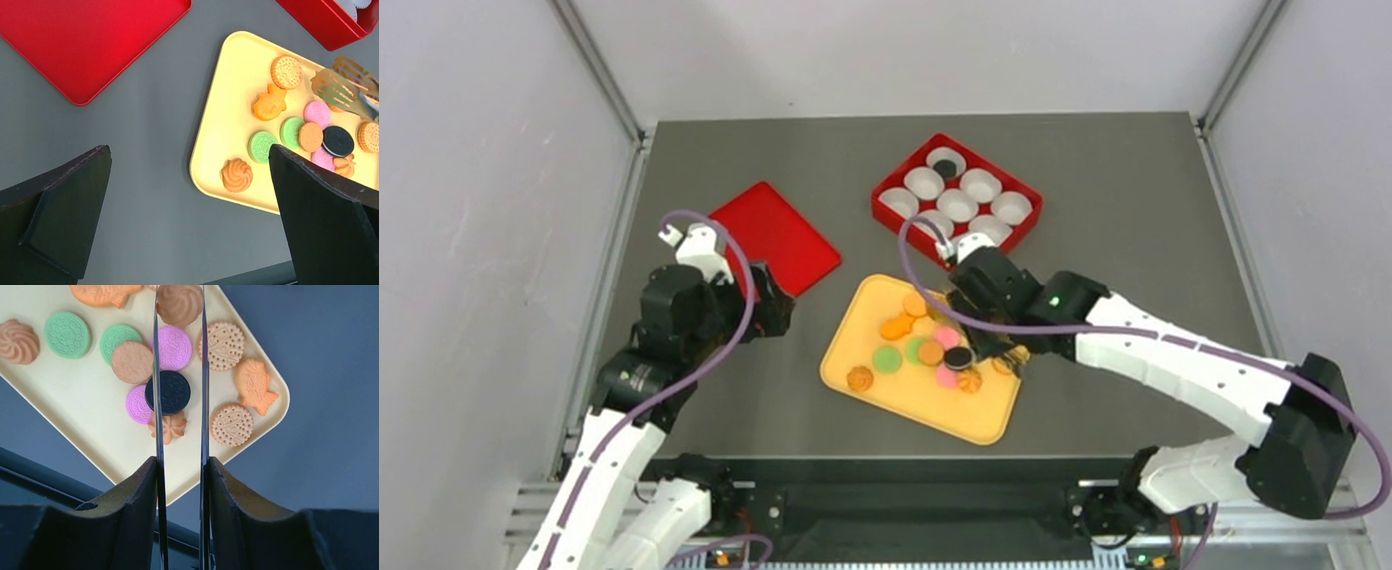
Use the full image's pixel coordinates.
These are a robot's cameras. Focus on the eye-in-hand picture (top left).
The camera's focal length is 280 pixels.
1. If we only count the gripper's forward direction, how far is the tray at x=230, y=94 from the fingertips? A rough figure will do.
approximately 7 inches
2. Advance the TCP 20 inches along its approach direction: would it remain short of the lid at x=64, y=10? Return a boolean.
false
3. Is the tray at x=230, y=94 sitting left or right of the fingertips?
right
